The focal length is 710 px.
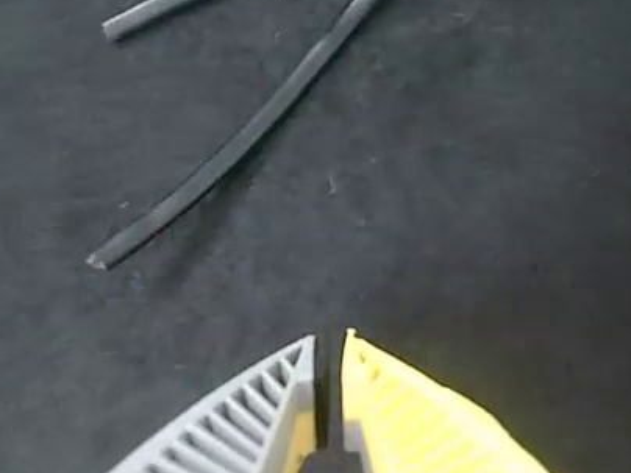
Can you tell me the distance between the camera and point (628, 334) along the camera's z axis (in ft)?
0.438

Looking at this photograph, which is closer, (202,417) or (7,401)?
(202,417)

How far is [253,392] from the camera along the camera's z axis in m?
0.108

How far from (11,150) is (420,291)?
0.304ft

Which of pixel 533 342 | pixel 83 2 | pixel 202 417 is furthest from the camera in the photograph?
pixel 83 2

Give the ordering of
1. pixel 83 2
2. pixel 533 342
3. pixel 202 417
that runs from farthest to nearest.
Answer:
pixel 83 2 → pixel 533 342 → pixel 202 417

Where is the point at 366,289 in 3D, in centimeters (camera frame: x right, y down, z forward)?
(1.0, 1.1, 14.2)

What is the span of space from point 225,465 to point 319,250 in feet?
0.192

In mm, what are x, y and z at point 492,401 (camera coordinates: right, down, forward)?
(34, 32, 135)

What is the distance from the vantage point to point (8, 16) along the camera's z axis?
16.3 cm

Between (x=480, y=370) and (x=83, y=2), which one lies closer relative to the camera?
(x=480, y=370)

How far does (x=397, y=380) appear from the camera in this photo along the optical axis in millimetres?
112

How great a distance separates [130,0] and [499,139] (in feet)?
0.282

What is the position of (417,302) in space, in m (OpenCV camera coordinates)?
(0.020, 0.013, 0.141)

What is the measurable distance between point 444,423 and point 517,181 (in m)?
0.060

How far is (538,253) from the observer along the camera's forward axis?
13.8cm

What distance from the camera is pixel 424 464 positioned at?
0.304 ft

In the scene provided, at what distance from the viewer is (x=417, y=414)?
10.3 cm

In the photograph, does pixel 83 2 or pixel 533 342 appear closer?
pixel 533 342

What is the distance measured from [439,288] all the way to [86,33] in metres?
0.095

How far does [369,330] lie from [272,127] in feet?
0.154

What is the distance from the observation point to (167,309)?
0.485 feet

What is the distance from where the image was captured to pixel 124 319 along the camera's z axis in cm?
14.9
